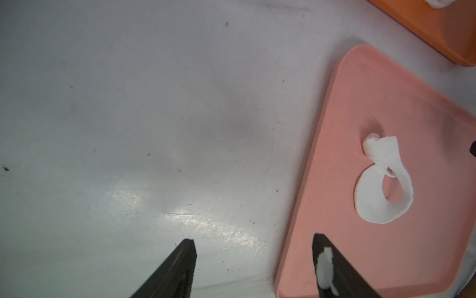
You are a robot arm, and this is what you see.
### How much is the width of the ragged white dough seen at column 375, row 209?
6.0 cm

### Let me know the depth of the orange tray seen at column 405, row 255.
Close to 25.7 cm.

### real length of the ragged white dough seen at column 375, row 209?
10.0 cm, roughly.

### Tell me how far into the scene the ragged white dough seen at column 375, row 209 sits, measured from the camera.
Estimated at 20.3 cm.

